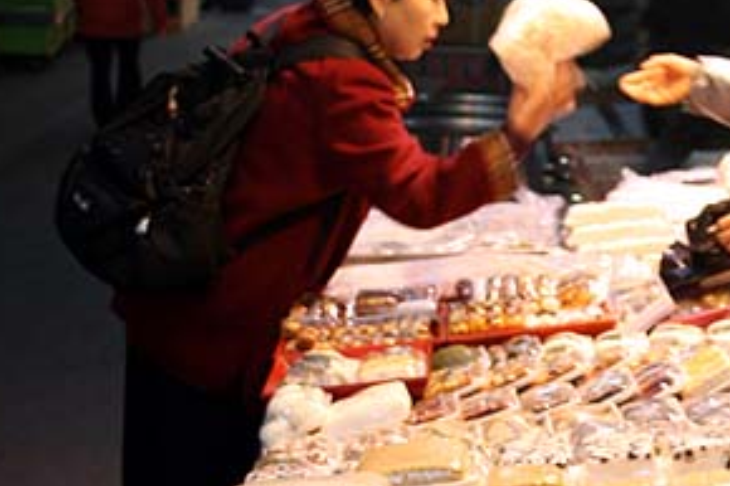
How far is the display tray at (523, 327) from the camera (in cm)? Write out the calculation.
Edges: (429, 333), (615, 324)
Actual size ≈ 35.5 cm
Size in pixels = √((615 - 429)² + (333 - 324)²) = 186 px
Focal length ≈ 1600 px
Depth = focal length × actual size / size in pixels = 1600 × 35.5 / 186 = 305.4 cm
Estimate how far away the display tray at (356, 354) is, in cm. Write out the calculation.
Edges: (270, 371), (429, 370)
Actual size ≈ 29.6 cm
Size in pixels = √((429 - 270)² + (371 - 370)²) = 159 px
Depth = focal length × actual size / size in pixels = 1600 × 29.6 / 159 = 297.9 cm
